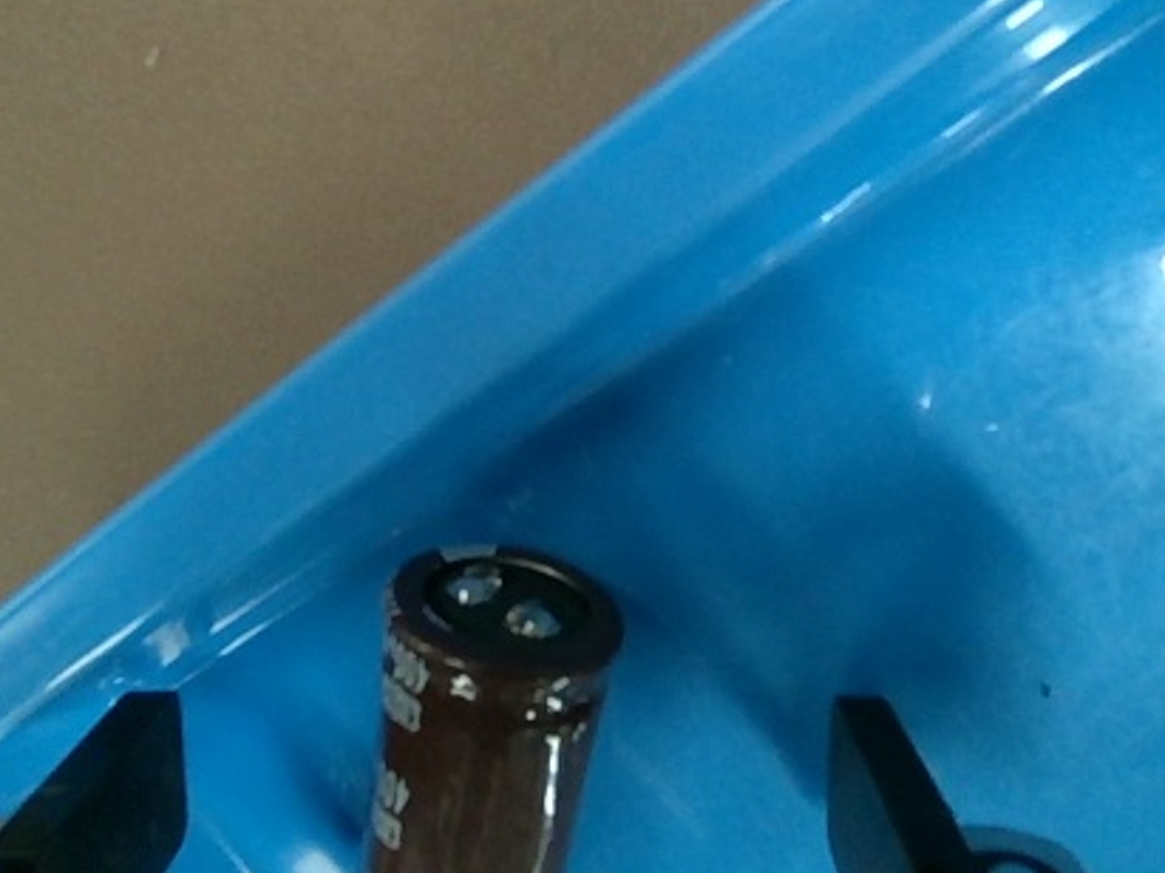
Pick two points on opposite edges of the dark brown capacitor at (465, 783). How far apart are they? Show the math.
True span ≈ 2.5 cm
Edges: (379, 771), (578, 799)
Span in the image = sqrt((578 - 379)^2 + (799 - 771)^2) = 201 px
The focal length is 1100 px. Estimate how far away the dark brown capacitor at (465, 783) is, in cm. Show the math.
Distance = focal length * true span / span in the image = 1100 * 2.5 / 201 = 13.7 cm
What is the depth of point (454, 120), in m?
0.140
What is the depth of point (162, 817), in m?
0.144
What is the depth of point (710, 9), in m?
0.129
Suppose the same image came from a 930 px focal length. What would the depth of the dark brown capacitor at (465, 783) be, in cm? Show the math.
Distance = focal length * true span / span in the image = 930 * 2.5 / 201 = 11.6 cm
